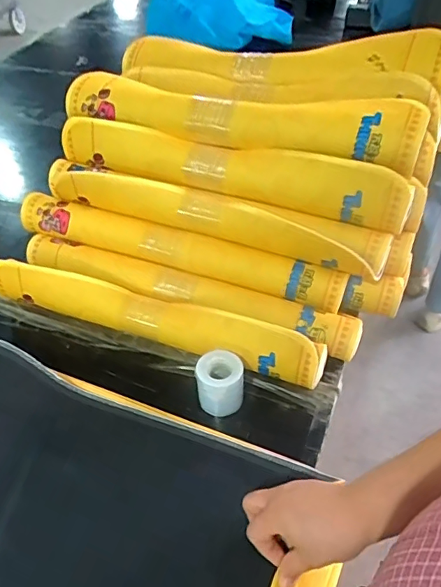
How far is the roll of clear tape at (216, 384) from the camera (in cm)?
62.7
